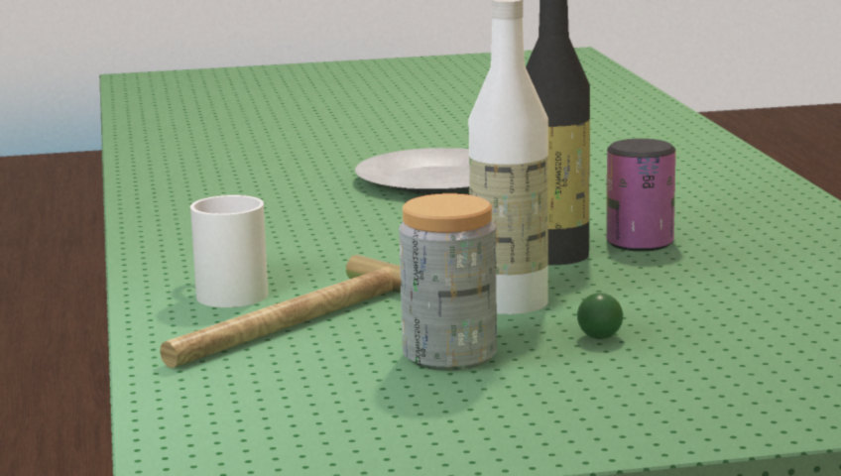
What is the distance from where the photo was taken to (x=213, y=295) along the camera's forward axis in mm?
1716

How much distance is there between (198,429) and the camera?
1416 mm

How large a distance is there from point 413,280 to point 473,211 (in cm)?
8.1

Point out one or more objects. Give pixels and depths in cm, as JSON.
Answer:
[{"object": "plate", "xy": [420, 170], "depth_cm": 221.4}, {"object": "can", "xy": [641, 194], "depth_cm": 184.4}]

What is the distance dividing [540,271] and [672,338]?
154mm

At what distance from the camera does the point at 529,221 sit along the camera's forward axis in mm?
1655

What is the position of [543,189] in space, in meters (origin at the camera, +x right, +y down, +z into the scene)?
(0.119, -0.046, 1.661)

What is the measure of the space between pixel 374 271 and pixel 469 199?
22.2 centimetres

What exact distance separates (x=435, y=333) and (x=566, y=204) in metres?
0.342

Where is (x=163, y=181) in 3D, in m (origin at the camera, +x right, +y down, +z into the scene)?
(-0.328, -0.072, 2.202)

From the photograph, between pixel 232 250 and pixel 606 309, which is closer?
pixel 606 309

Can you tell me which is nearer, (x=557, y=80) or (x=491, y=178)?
(x=491, y=178)

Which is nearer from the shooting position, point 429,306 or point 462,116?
point 429,306

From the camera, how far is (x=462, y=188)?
211.4cm

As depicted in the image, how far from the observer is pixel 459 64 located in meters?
2.917

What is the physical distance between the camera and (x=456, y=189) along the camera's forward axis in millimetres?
2112

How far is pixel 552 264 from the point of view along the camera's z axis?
1825 mm

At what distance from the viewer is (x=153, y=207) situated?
6.835 ft
